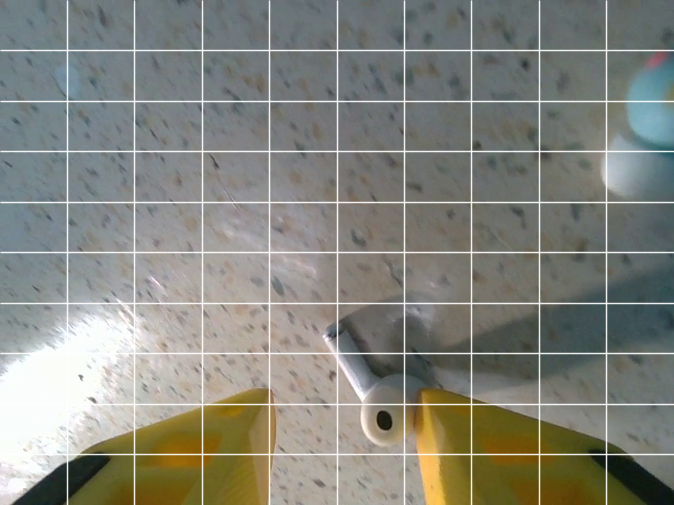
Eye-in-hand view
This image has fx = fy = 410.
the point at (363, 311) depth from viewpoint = 10.2 centimetres
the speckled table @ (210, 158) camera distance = 9.7 centimetres
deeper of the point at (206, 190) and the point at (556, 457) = the point at (206, 190)
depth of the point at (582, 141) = 7.2 centimetres
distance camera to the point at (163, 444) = 6.9 centimetres
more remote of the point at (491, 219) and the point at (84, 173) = the point at (84, 173)
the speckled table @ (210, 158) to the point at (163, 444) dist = 6.2 centimetres
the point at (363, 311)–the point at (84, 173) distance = 8.5 centimetres
